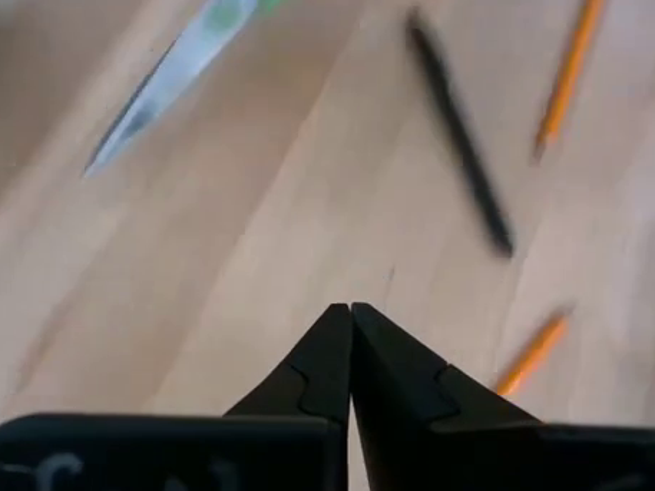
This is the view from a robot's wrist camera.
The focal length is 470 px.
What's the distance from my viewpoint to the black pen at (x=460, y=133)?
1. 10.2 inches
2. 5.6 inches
1. 10.2 inches
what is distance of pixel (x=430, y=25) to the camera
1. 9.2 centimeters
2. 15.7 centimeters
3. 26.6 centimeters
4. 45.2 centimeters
3. 26.6 centimeters
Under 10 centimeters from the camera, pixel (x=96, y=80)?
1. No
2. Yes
1. No
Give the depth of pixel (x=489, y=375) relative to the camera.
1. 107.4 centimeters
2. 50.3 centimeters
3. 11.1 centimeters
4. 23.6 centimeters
4. 23.6 centimeters
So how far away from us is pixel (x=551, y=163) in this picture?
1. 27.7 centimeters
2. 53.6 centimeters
1. 27.7 centimeters
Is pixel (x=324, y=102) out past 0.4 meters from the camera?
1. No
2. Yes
1. No
